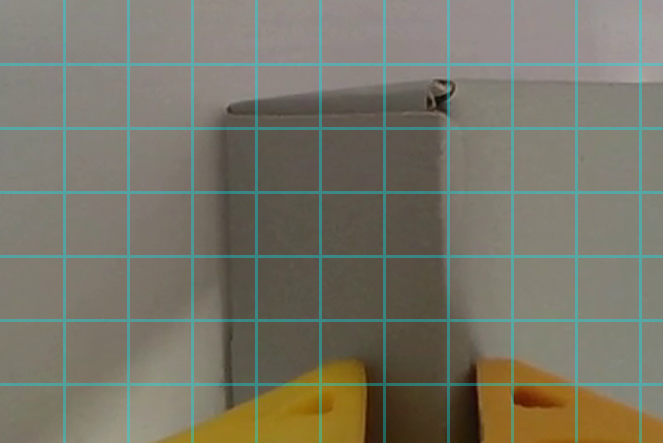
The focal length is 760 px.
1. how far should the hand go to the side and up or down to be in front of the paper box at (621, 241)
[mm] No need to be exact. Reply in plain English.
Shift it 32 millimeters to the right and 3 millimeters up.
